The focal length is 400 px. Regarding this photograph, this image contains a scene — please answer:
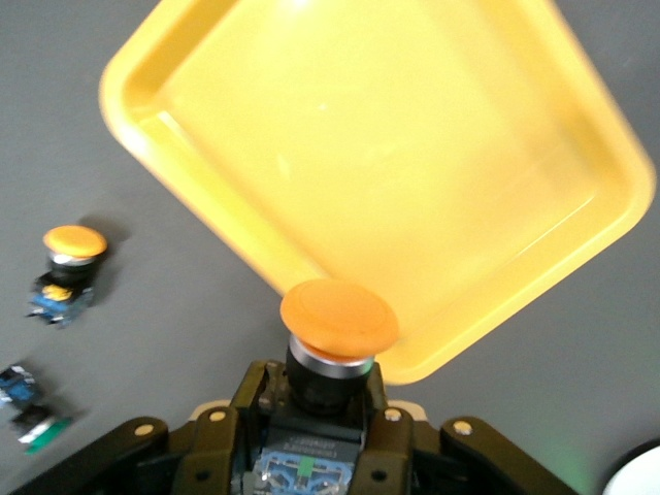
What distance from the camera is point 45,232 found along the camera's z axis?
0.327 meters

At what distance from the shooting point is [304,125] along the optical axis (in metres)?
0.297

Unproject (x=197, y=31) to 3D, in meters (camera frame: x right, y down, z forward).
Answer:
(-0.091, -0.146, 0.266)

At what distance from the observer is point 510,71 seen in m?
0.286

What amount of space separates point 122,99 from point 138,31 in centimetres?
4.4

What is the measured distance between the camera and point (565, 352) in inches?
14.68

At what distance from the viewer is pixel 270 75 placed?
285 millimetres

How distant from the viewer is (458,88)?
29.0cm

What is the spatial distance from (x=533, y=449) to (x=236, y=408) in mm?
410

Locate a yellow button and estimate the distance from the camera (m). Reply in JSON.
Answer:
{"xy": [338, 315], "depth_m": 0.129}

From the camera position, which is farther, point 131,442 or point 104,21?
point 104,21

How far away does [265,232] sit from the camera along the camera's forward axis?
313mm

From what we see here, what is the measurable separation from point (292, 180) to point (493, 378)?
268mm

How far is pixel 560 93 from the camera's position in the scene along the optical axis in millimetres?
284

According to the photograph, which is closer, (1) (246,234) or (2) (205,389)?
(1) (246,234)

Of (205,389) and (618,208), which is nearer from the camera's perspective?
(618,208)

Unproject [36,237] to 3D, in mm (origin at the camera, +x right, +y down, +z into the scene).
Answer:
(-246, -9, 328)

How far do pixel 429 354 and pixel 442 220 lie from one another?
115 mm
